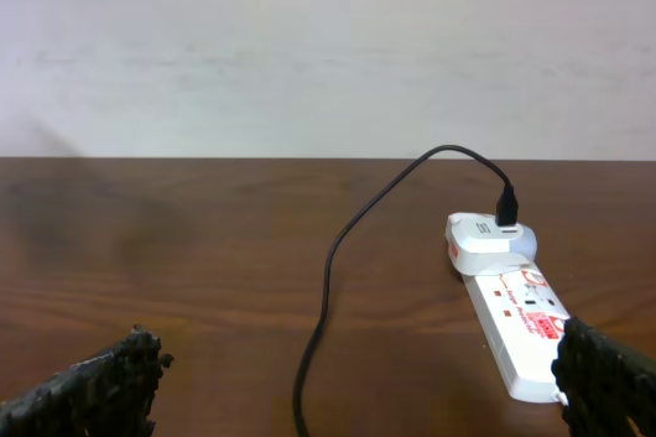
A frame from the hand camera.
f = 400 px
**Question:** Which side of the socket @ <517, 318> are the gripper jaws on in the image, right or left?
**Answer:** left

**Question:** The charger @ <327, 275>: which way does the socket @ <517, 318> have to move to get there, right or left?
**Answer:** left

